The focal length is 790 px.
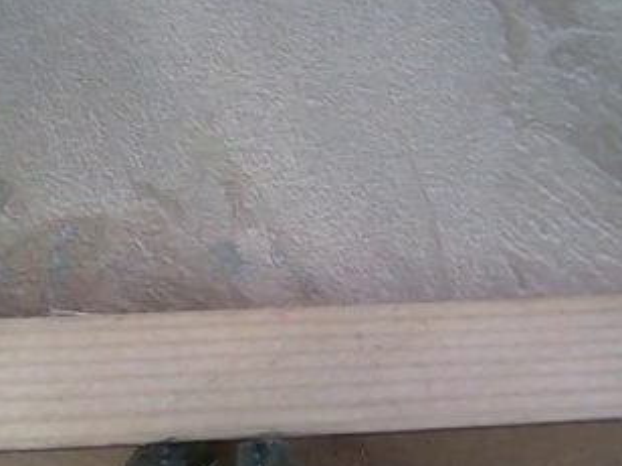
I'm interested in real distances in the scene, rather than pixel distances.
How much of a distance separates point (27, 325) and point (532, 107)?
0.09 meters

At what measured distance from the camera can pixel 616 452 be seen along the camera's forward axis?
0.12m

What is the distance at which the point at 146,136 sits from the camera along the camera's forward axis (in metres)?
0.12

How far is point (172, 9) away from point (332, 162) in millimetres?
36

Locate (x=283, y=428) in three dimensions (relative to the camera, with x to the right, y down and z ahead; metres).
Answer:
(-0.003, 0.023, 0.092)

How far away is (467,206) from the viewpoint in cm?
12.7

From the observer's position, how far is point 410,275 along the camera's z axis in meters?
0.12

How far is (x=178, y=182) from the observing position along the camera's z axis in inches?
4.68

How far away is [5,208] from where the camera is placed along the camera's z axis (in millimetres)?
112

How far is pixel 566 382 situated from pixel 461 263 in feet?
0.10

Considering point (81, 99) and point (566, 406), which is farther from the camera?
point (81, 99)

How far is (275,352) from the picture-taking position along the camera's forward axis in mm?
94

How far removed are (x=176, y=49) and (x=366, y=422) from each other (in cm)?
6.6

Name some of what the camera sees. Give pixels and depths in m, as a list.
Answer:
- pale wooden rail (370, 370): 0.095 m

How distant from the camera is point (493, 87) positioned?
0.437 feet

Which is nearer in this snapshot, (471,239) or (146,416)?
(146,416)

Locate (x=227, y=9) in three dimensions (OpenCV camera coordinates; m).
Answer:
(-0.014, -0.036, 0.127)
